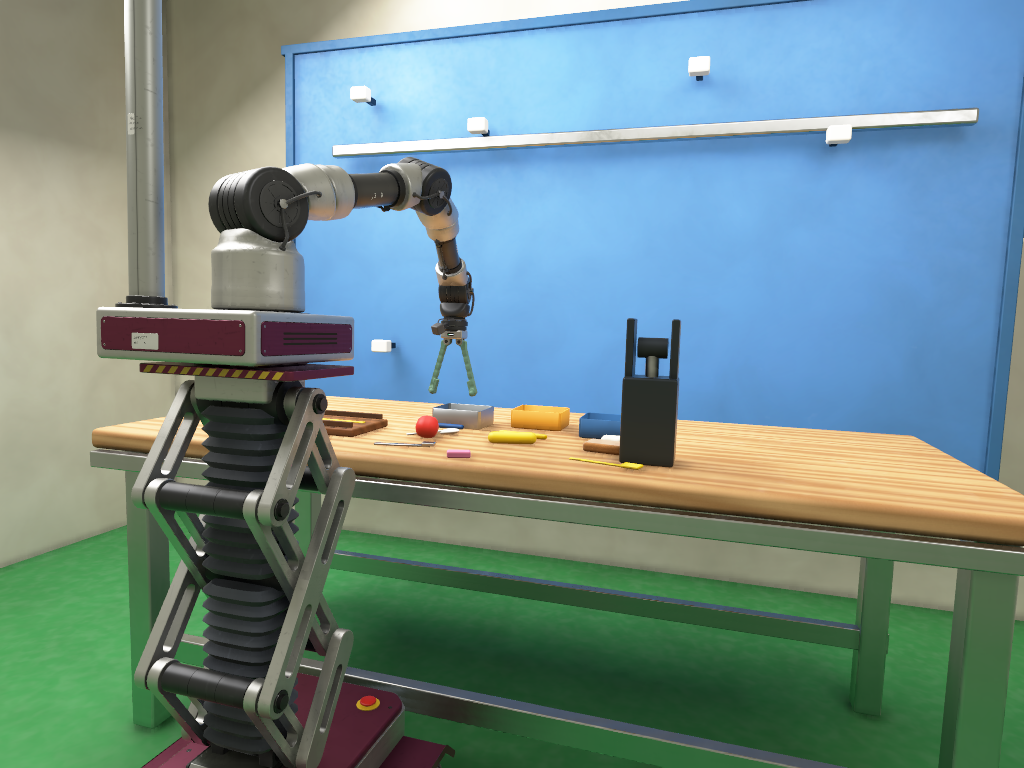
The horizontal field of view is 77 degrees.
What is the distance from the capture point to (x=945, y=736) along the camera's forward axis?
1162 millimetres

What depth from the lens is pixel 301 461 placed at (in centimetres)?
101.6

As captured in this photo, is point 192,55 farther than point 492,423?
Yes

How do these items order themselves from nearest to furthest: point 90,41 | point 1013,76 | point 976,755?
1. point 976,755
2. point 1013,76
3. point 90,41

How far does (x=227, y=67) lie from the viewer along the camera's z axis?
10.549ft

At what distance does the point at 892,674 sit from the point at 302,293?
2.091 meters

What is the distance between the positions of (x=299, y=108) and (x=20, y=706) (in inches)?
92.59

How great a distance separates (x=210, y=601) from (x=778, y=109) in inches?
89.74

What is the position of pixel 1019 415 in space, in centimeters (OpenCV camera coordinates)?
(186.1, 11.6, 237.3)

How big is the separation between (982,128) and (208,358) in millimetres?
2408

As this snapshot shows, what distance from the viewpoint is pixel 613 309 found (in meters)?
2.484

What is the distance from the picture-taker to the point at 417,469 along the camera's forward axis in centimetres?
132.3

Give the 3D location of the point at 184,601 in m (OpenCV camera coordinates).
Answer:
(-0.570, 0.378, 1.125)

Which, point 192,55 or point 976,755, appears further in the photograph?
point 192,55

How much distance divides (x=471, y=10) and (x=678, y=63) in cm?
103.9

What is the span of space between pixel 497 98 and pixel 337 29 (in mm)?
1046

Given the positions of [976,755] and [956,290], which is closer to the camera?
[976,755]

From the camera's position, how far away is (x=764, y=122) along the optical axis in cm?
219.0

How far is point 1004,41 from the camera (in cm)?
205.5

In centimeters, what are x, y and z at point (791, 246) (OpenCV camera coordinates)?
(98.7, -48.6, 228.5)

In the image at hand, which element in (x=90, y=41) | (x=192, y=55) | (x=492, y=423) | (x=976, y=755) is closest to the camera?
(x=976, y=755)

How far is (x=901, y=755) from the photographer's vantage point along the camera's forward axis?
1637 mm

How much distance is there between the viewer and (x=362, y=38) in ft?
8.766
